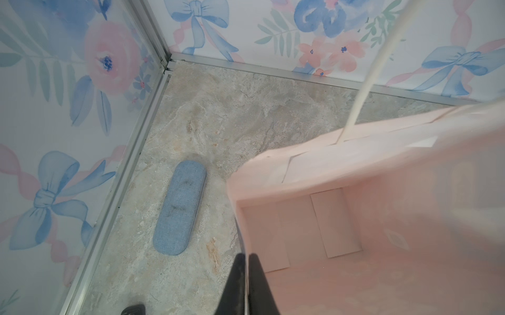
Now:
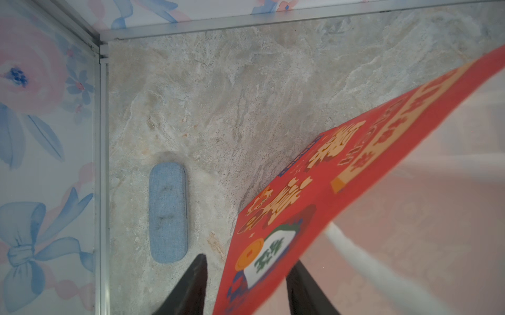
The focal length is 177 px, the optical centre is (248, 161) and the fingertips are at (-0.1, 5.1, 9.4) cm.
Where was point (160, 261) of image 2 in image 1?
[159, 249]
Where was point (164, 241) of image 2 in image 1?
[169, 230]
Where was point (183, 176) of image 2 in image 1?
[204, 177]
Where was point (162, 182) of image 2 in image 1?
[185, 176]
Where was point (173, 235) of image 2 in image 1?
[179, 227]
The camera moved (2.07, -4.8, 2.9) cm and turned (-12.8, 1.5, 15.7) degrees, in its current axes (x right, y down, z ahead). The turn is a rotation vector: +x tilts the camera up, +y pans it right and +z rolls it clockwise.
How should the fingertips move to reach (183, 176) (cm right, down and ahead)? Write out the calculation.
In image 1: (204, 177)
Lens distortion: small
Without the rotation = (204, 177) rotated by (12.8, -1.5, -15.7) degrees = (200, 150)
Shift in y = 150 - 176 = -26 px
Pixels from centre = 150 - 161 = -11 px
Depth = (focal length * move down - pixels from centre * move ahead) / shift = (177 * (-4.8) - (-11) * 2.9) / (-26) = (-849.6 - (-31.9)) / (-26) = -817.7 / (-26) = 31.5 cm
Right of the camera ~ -11.6 cm
Down from the camera ~ 2.5 cm
Offset = (right, down, depth) - fingertips = (-11.6, 2.5, 31.5) - (-0.1, 5.1, 9.4) = (-11.5, -2.6, 22.1) cm
If I closed now, would that point be between the fingertips? no
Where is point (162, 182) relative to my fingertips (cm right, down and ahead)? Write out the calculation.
In image 1: (185, 176)
Lens distortion: small
Without the rotation = (185, 176) rotated by (12.8, -1.5, -15.7) degrees = (181, 154)
Shift in y = 154 - 182 = -28 px
Pixels from centre = 154 - 161 = -7 px
Depth = (focal length * move down - pixels from centre * move ahead) / shift = (177 * (-4.8) - (-7) * 2.9) / (-28) = (-849.6 - (-20.3)) / (-28) = -829.3 / (-28) = 29.6 cm
Right of the camera ~ -14.3 cm
Down from the camera ~ 3.3 cm
Offset = (right, down, depth) - fingertips = (-14.3, 3.3, 29.6) - (-0.1, 5.1, 9.4) = (-14.2, -1.8, 20.2) cm
If I closed now, would that point be between the fingertips? no
